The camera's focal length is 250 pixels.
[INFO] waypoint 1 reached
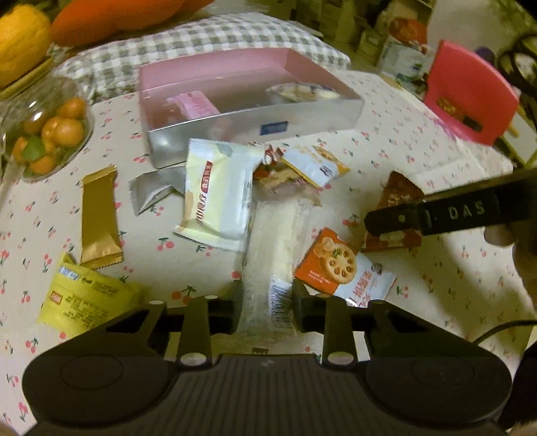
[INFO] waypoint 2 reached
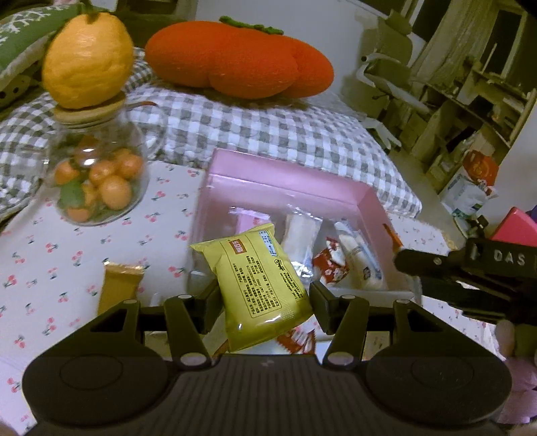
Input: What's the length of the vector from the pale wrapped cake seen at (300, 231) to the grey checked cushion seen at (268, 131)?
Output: 0.175 m
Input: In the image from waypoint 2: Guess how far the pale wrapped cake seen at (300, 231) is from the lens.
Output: 0.287 m
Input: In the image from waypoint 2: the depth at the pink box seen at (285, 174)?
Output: 0.357 m
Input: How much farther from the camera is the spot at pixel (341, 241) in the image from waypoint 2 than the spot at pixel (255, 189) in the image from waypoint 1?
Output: 0.110 m
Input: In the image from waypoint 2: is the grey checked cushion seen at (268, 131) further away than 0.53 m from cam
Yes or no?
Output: no
